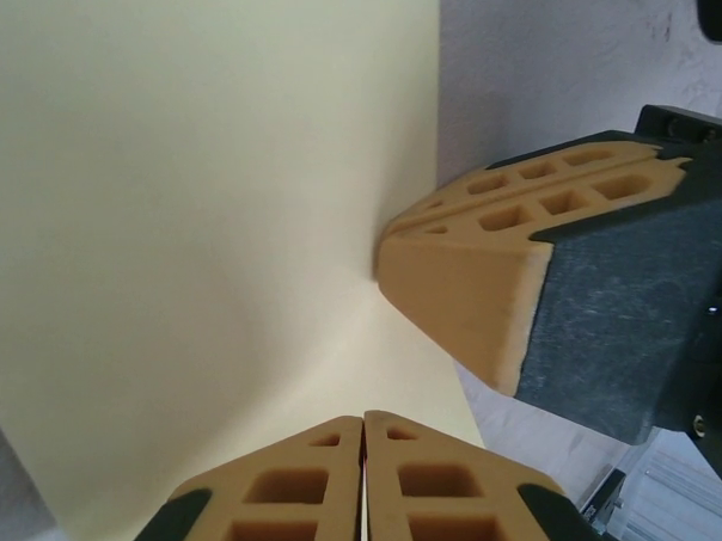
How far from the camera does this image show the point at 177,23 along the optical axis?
66mm

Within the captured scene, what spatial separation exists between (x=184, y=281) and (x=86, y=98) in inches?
1.26

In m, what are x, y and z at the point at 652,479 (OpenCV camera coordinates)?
(0.423, 0.304, 0.679)

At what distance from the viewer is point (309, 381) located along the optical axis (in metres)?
0.111

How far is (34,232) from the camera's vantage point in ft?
0.204

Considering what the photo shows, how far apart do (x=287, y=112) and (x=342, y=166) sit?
0.018 metres

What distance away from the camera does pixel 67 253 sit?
6.6 cm

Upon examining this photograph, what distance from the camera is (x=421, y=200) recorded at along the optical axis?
0.387 ft

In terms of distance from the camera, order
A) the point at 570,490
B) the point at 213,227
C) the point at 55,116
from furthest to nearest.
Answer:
1. the point at 570,490
2. the point at 213,227
3. the point at 55,116

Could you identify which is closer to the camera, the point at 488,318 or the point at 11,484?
the point at 11,484

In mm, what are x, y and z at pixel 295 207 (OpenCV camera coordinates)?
(-13, -12, 91)

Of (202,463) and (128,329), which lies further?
(202,463)

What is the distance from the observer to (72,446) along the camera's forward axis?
7.6 cm

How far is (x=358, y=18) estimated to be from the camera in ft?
0.284

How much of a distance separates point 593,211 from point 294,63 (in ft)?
0.202

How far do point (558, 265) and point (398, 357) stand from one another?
61mm

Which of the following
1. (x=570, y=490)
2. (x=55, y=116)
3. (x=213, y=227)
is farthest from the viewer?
(x=570, y=490)

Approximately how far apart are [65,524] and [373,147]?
9.1 cm

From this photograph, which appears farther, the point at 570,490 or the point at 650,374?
the point at 570,490

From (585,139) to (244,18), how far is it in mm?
93

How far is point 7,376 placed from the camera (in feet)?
0.215

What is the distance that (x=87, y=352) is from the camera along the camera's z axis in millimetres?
72

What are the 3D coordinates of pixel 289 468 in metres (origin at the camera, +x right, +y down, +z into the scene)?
(-0.011, 0.030, 0.072)
